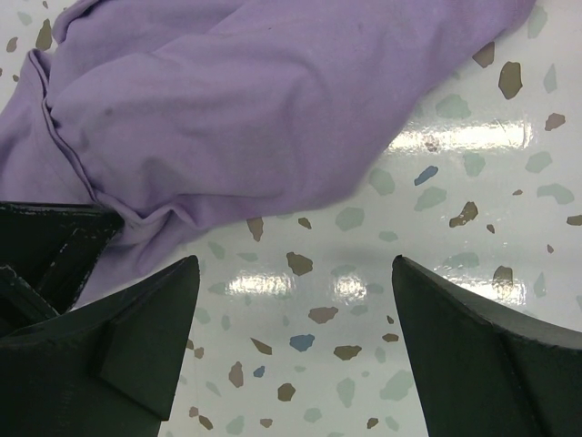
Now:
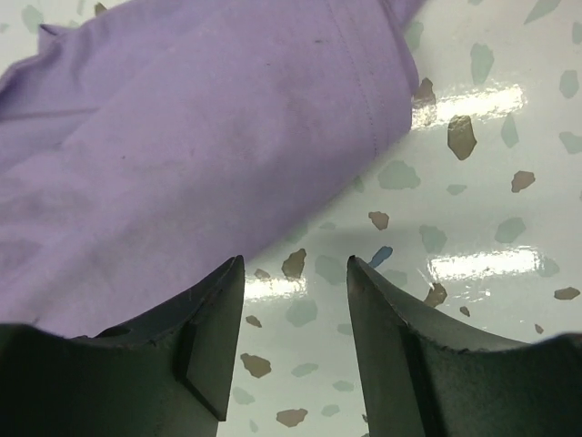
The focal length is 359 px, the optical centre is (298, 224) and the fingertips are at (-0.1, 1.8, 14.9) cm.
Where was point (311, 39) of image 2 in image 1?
out of view
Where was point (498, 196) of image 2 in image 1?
[533, 131]
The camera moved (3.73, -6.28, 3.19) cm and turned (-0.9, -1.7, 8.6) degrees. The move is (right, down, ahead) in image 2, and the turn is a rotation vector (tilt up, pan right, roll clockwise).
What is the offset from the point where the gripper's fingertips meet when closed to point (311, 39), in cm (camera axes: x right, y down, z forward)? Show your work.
Match in image 1: out of view, so can't triangulate
Depth ≈ 15.6 cm
Right of the camera = (x - centre x) * depth / focal length = (311 - 298) * 15.6 / 359 = 0.6 cm
Down from the camera = (y - centre y) * depth / focal length = (39 - 224) * 15.6 / 359 = -8.0 cm
From the fingertips = (right, down, depth) - fingertips = (0.6, -8.0, 15.6) - (-0.1, 1.8, 14.9) = (0.7, -9.8, 0.7) cm
Between the fingers? no
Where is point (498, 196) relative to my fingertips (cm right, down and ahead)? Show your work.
Match in image 1: (533, 131)
Lens distortion: small
With the camera's turn undone = (533, 131) rotated by (0.9, 1.7, -8.6) degrees = (532, 87)
Disparity in y = 87 - 196 = -109 px
Pixels from centre = 87 - 224 = -137 px
Depth = (focal length * move down - pixels from centre * move ahead) / disparity = (359 * (-6.28) - (-137) * 3.19) / (-109) = (-2254.52 - (-437.03)) / (-109) = -1817.49 / (-109) = 16.7 cm
Right of the camera ≈ 9.5 cm
Down from the camera ≈ -1.3 cm
From the fingertips = (right, down, depth) - fingertips = (9.5, -1.3, 16.7) - (-0.1, 1.8, 14.9) = (9.6, -3.1, 1.8) cm
Between the fingers? no
